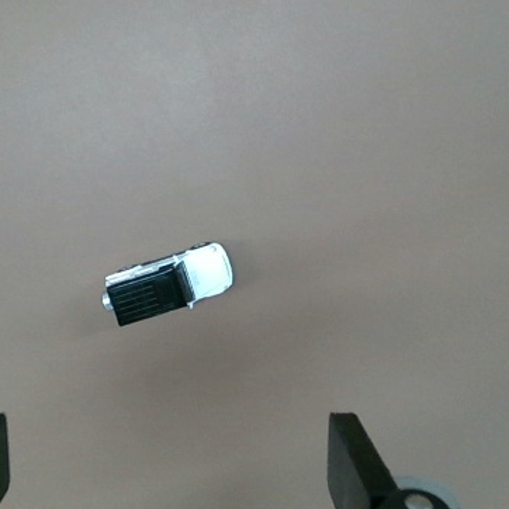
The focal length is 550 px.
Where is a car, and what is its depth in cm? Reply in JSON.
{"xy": [153, 288], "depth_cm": 52.4}
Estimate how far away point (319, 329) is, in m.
0.581
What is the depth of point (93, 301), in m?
0.576
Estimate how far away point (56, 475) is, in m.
0.598
